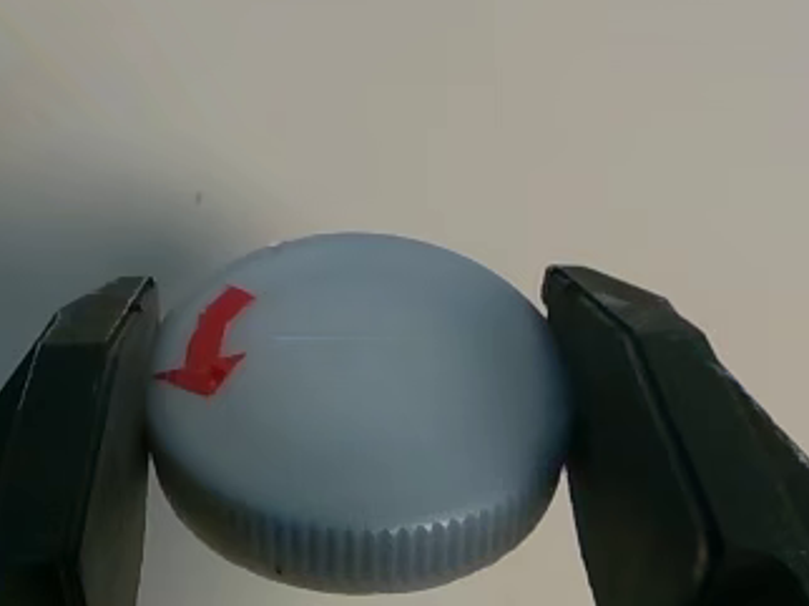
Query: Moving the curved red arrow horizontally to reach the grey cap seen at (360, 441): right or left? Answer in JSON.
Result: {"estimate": "right"}
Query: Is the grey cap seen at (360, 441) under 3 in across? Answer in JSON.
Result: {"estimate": true}
